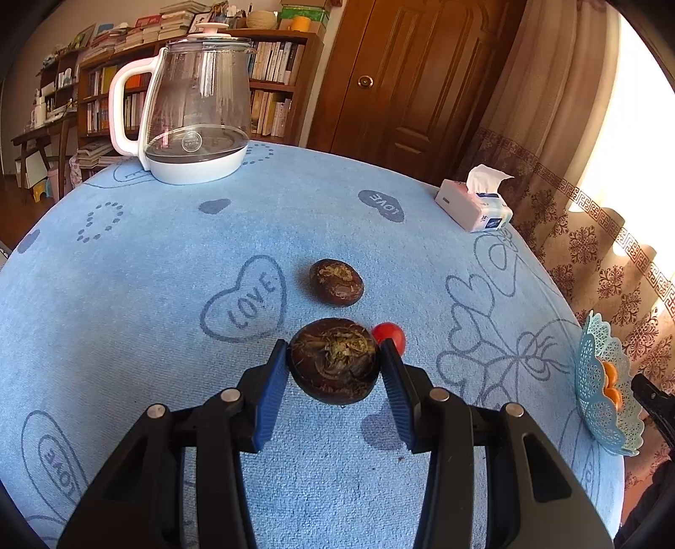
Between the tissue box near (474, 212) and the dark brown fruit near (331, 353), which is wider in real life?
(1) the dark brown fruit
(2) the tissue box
(2)
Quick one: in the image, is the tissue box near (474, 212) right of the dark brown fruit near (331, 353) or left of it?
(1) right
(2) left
(1)
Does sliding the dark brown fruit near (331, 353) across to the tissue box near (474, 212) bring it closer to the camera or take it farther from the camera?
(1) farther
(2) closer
(1)
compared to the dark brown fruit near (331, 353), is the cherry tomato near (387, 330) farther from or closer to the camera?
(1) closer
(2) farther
(2)
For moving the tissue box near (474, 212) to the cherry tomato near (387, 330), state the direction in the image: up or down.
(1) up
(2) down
(2)
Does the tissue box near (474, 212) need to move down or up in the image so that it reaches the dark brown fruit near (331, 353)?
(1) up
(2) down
(2)
